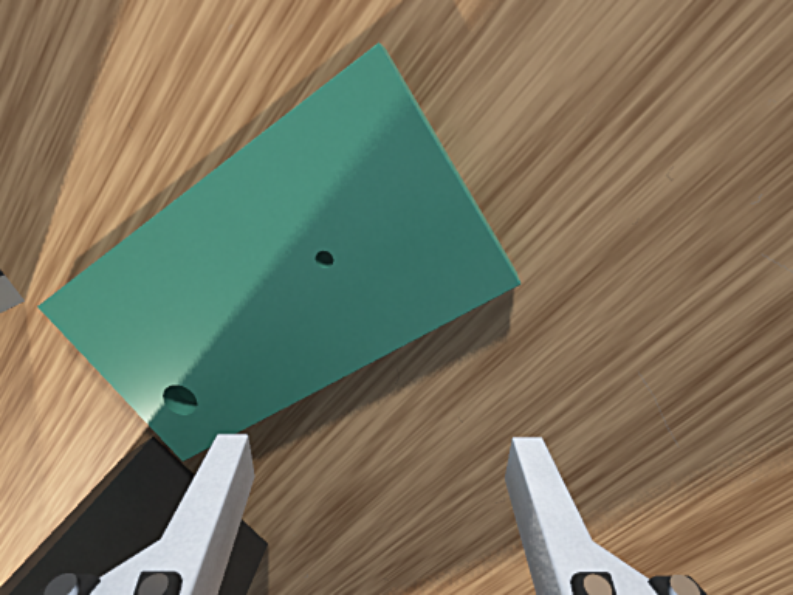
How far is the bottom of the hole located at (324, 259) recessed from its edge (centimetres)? About 0.7 cm.
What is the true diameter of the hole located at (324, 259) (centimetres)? About 0.8 cm.
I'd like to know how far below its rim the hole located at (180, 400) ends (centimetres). About 1.1 cm.
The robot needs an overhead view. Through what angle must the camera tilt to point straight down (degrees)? About 23 deg.
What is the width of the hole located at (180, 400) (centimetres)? About 1.7 cm.
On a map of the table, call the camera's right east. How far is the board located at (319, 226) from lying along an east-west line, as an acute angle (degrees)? About 33 deg.
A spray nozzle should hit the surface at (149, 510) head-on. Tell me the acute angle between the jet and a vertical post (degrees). About 90 deg.
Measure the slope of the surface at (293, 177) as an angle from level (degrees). About 0 deg.
